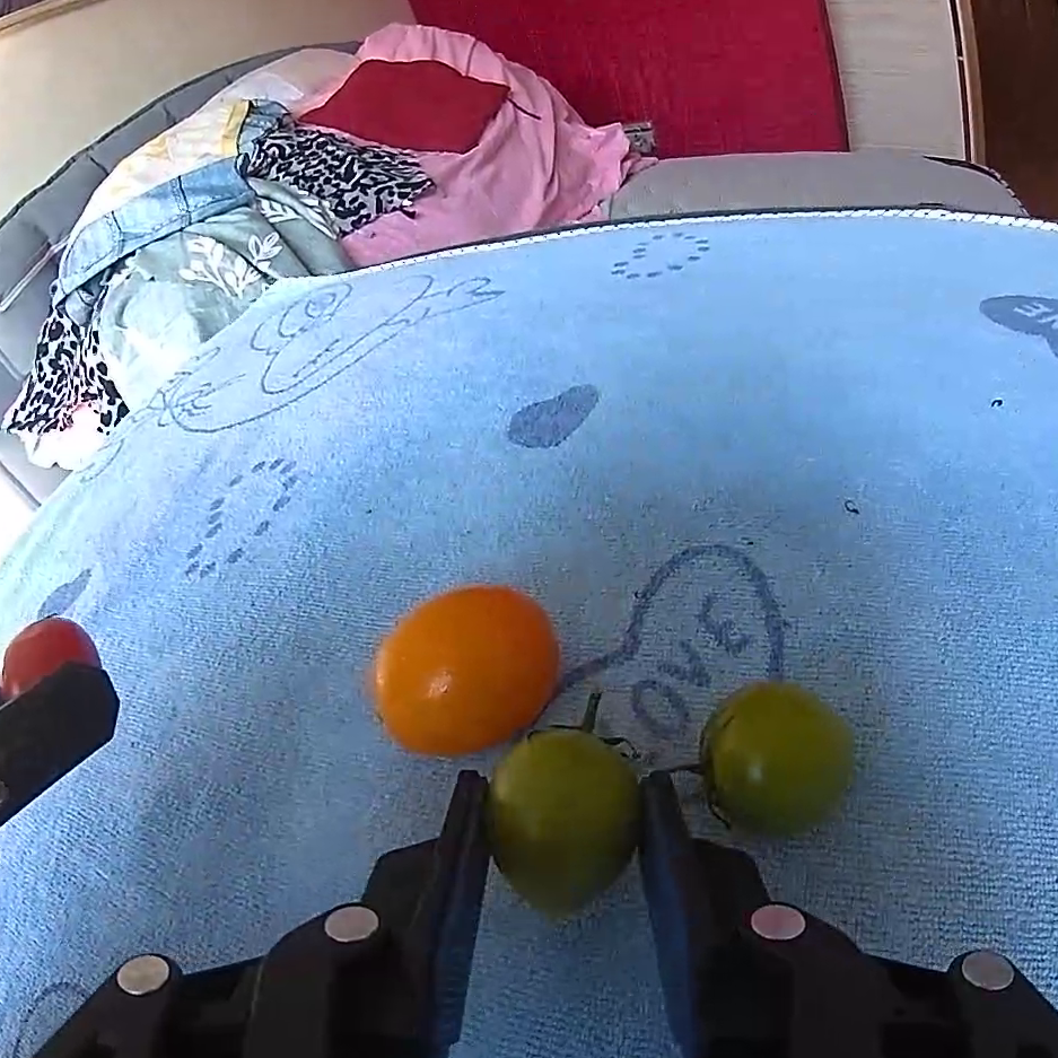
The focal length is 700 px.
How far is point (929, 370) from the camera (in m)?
0.214
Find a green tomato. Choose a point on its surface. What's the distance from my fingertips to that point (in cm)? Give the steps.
Where the fingertips would meet: pixel (563, 813), depth ≈ 12.9 cm
Green tomato: pixel (776, 754), depth ≈ 12.1 cm
Forward = object depth − fingertip depth = 12.1 − 12.9 = -0.8 cm
Right of the fingertips ≈ 3.9 cm
Down from the fingertips ≈ -1.2 cm
Total distance = √(forward² + right² + down²) = √((-0.8)² + 3.9² + (-1.2)²) = 4.2 cm
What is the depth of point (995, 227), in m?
0.297
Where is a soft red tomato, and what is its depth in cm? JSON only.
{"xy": [42, 647], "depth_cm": 12.1}
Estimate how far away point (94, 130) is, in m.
1.242
